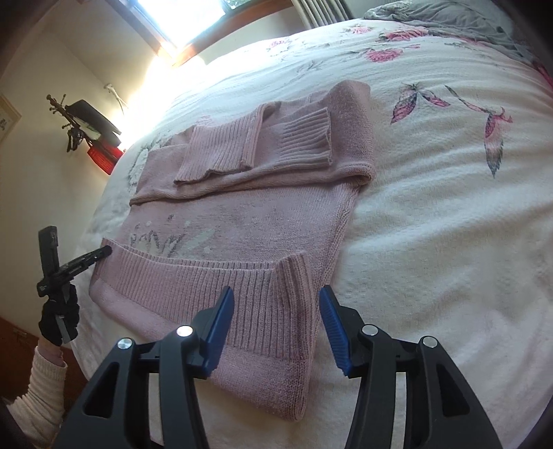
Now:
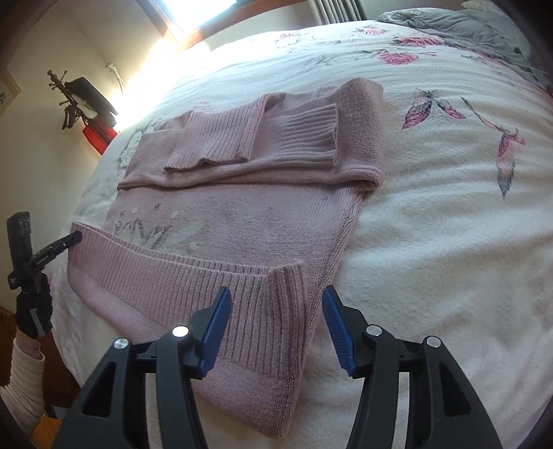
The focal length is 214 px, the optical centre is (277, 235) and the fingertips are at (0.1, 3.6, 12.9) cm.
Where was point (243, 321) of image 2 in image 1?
[256, 312]
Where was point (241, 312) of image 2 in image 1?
[254, 304]
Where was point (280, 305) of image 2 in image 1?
[287, 292]
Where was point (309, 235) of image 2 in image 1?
[310, 229]
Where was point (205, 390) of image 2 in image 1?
[224, 380]
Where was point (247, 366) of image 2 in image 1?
[262, 352]
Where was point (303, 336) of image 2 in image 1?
[310, 318]
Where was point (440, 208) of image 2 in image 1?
[430, 192]
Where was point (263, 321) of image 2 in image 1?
[274, 309]
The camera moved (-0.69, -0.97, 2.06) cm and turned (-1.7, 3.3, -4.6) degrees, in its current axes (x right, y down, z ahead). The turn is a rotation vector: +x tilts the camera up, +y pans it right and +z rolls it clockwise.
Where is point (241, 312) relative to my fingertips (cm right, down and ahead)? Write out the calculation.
Same point in image 1: (254, 304)
Lens distortion: too large to triangulate
Depth ≈ 16.6 cm
Right of the camera ≈ -3.0 cm
Down from the camera ≈ 6.4 cm
From the fingertips = (right, down, depth) - fingertips = (-3.0, 6.4, 16.6) - (0.1, 3.6, 12.9) = (-3.1, 2.8, 3.7) cm
Is that point where the fingertips would close? no
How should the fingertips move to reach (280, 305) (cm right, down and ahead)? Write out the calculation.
Same point in image 1: (287, 292)
Lens distortion: small
Corrected for the turn = (287, 292) rotated by (1.7, -3.3, 4.6) degrees = (270, 285)
Disparity in y = 285 - 305 = -20 px
Pixels from centre = 285 - 235 = 50 px
Depth = (focal length * move down - pixels from centre * move ahead) / disparity = (214 * (-0.97) - 50 * 2.06) / (-20) = (-207.58 - 103) / (-20) = -310.58 / (-20) = 15.5 cm
Right of the camera ≈ 0.3 cm
Down from the camera ≈ 5.3 cm
From the fingertips = (right, down, depth) - fingertips = (0.3, 5.3, 15.5) - (0.1, 3.6, 12.9) = (0.2, 1.7, 2.6) cm
Is that point where the fingertips would close? no
